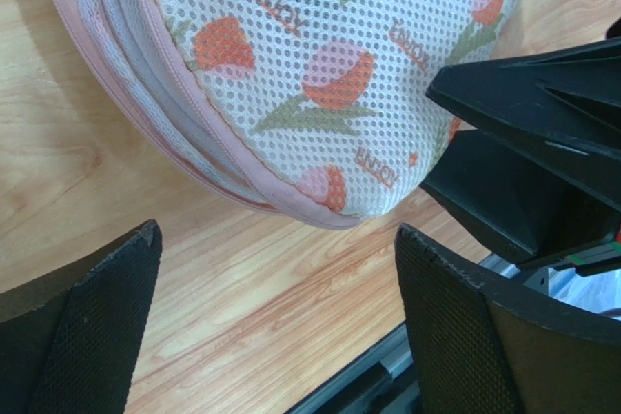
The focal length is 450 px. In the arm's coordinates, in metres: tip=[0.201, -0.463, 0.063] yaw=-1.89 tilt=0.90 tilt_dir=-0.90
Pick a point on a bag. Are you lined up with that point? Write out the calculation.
Bag: pixel (267, 35)
Going straight down, the gripper lands at: (209, 205)
Gap right in the picture ≈ -0.010 m (as if seen from straight overhead; perspective puts the point's pixel right of the landing spot)
Gap up in the picture ≈ 0.061 m
Picture right, in the arm's axes = (cos(yaw), sin(yaw)) = (cos(-1.89), sin(-1.89)) = (-0.314, -0.949)
Picture up, in the arm's axes = (-sin(yaw), cos(yaw)) = (0.949, -0.314)
Move = gap right * picture right + gap up * picture up = -0.010 * (-0.314, -0.949) + 0.061 * (0.949, -0.314) = (0.061, -0.010) m
Target = tip + move = (0.201, -0.463) + (0.061, -0.010) = (0.262, -0.473) m
Length of the move = sqrt(0.061^2 + (-0.010)^2) = 0.062 m
Lined up (within 0.02 m)? 0.062 >= 0.02, so no
